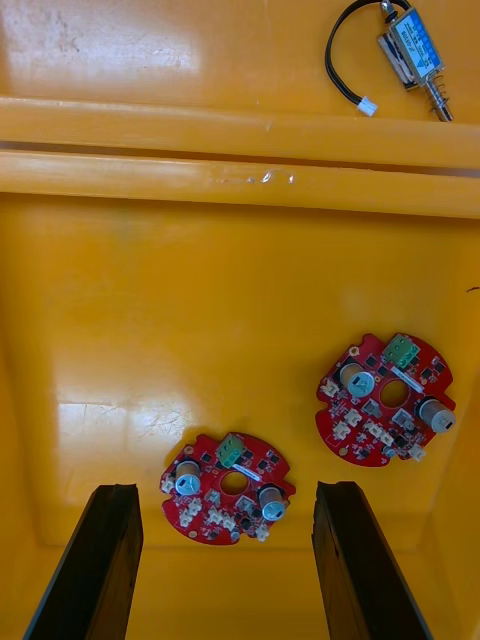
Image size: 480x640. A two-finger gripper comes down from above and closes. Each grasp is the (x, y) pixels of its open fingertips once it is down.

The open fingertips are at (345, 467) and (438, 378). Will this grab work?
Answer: Yes

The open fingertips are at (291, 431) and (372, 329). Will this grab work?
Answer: No

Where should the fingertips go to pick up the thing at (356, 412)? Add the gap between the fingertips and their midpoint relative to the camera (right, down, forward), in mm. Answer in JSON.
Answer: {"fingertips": [[328, 455], [451, 392]], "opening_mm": 90, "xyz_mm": [104, 76, 258]}

